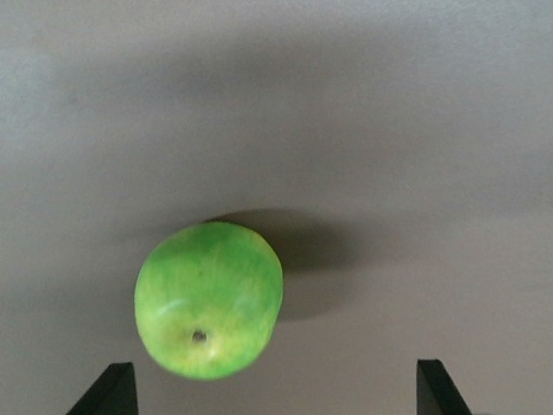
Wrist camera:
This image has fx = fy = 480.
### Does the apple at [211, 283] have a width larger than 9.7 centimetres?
No

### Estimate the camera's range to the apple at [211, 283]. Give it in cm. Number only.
23.1

